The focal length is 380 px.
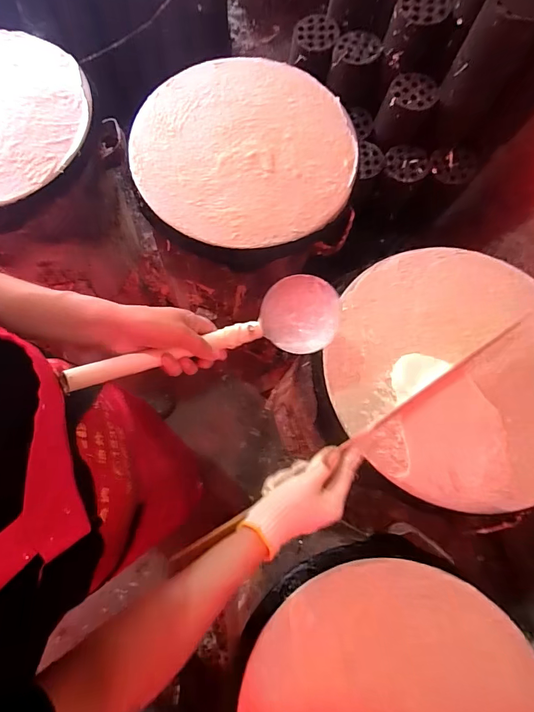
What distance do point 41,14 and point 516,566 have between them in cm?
210.2

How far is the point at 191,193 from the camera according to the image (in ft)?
1.951

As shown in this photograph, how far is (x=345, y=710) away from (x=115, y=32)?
5.029ft

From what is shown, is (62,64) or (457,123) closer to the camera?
(62,64)

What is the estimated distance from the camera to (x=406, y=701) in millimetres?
504

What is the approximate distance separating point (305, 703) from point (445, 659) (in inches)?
6.90

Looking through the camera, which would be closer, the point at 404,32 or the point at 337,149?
the point at 337,149

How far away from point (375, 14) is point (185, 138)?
0.545 metres

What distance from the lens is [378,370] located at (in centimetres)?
57.5

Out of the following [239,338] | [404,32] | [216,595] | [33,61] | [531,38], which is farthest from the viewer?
[404,32]

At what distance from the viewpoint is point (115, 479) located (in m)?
0.420

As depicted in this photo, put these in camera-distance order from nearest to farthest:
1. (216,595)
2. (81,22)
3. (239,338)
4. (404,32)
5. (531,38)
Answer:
1. (216,595)
2. (239,338)
3. (531,38)
4. (404,32)
5. (81,22)

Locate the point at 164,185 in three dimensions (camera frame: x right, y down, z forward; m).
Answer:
(-0.174, -0.279, 0.591)

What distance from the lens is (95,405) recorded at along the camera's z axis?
417 mm

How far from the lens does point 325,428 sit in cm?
56.9

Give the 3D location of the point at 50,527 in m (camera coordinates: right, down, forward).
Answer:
(-0.144, 0.112, 0.232)

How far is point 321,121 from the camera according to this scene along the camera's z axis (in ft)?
2.175

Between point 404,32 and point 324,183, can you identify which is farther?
point 404,32

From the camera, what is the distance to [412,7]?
787 mm

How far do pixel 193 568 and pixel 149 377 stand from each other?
1.037 m

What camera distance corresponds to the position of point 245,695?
46.7 cm

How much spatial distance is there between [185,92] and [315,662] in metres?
0.874

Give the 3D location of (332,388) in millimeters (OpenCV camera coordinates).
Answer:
(83, 43, 562)
